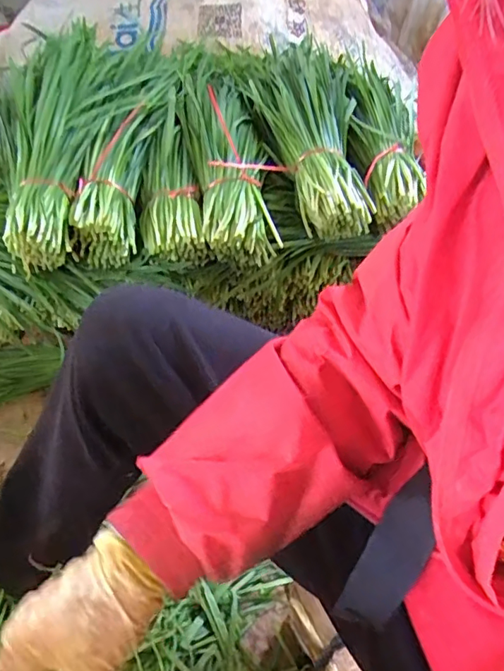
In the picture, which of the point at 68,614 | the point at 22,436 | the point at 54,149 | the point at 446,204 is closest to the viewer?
the point at 446,204

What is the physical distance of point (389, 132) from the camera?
782mm

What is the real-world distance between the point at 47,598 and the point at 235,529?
0.111 meters

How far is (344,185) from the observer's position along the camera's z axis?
699 mm

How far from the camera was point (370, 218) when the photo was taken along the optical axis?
2.389 feet

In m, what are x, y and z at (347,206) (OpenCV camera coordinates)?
(0.128, -0.174, 0.693)

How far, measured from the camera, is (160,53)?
90.8 centimetres

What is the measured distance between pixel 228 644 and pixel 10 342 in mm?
552

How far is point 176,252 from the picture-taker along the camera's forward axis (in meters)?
0.707

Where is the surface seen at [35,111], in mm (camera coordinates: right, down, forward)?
(-293, -305, 702)

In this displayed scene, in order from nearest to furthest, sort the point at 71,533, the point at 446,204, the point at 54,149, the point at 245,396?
the point at 446,204 → the point at 245,396 → the point at 71,533 → the point at 54,149

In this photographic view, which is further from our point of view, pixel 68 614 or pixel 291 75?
pixel 291 75

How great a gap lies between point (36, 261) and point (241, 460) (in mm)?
486

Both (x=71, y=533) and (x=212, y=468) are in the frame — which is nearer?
(x=212, y=468)

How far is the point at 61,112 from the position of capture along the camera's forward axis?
70.7 centimetres

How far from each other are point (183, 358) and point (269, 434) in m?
0.168

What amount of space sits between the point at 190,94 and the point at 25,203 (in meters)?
0.340

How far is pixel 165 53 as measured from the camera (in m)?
0.904

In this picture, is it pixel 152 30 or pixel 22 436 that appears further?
pixel 152 30

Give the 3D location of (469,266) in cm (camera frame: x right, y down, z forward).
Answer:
(9.6, -3.1, 22.8)

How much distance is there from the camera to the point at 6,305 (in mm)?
736

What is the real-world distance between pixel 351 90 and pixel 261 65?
0.207 meters

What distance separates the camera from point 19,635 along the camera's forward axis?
277mm
